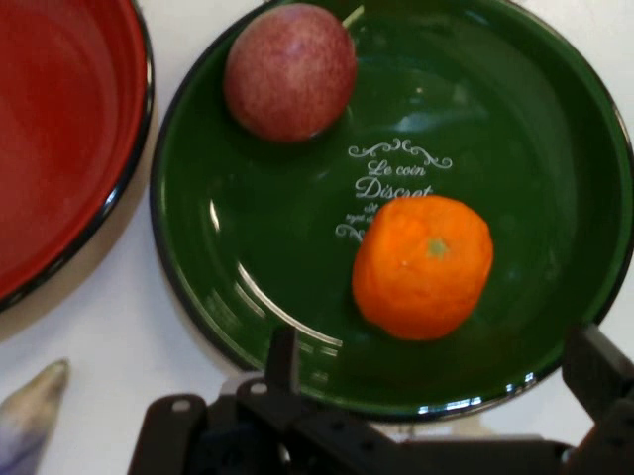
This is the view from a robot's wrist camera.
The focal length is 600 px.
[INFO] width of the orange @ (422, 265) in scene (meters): 0.055
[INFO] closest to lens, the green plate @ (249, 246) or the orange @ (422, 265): orange
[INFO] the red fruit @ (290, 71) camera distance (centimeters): 26.8
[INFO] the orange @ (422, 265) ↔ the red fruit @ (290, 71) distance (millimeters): 105
